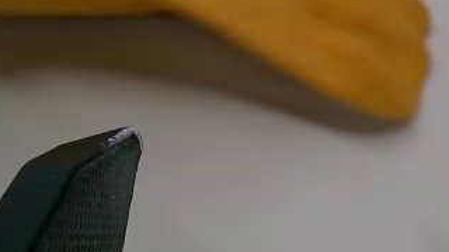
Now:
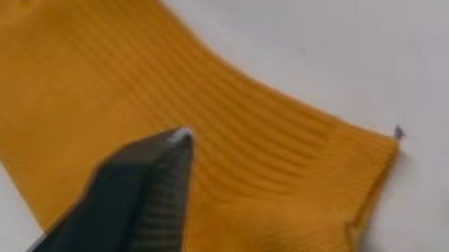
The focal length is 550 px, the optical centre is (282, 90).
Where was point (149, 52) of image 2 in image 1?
out of view
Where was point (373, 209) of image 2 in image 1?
out of view
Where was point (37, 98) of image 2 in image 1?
out of view
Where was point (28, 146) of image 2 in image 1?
out of view
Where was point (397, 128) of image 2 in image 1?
out of view
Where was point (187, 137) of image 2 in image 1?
on the gripper
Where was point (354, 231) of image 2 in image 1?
out of view
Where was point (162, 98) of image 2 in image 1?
out of view
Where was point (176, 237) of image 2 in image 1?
on the gripper
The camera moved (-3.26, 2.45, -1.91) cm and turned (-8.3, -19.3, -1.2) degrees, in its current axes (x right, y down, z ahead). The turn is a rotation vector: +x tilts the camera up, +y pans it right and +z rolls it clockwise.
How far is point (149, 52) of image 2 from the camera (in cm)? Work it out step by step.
In image 1: out of view, so can't triangulate
Depth ~ 19.4 cm
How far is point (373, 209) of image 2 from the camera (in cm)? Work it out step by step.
In image 1: out of view, so can't triangulate
Depth ~ 14.7 cm
